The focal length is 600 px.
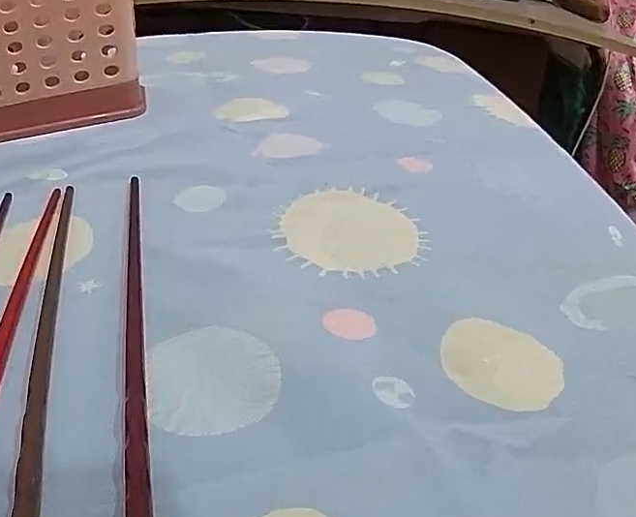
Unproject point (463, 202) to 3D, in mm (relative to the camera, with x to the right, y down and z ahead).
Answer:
(75, -31, 303)

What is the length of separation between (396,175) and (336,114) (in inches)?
3.46

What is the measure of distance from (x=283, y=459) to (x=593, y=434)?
0.109m

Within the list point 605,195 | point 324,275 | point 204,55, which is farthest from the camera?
point 204,55

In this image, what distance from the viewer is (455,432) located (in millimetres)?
182

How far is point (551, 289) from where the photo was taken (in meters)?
0.252

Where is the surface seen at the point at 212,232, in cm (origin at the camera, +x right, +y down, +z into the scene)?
(-4.6, -1.2, 26.3)

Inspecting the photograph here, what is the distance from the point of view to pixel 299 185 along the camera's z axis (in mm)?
303

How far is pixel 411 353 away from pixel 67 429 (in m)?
0.120

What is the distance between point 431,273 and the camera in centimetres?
25.1

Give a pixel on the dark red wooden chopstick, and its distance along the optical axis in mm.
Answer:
(134, 434), 168 mm

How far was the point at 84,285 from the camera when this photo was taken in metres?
0.229

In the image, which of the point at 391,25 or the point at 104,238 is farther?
the point at 391,25

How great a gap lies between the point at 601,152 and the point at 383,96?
63.0 cm

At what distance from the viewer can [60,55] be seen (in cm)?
34.3

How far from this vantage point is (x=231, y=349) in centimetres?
20.5

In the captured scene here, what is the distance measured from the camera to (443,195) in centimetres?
30.8

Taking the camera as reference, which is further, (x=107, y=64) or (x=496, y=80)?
(x=496, y=80)
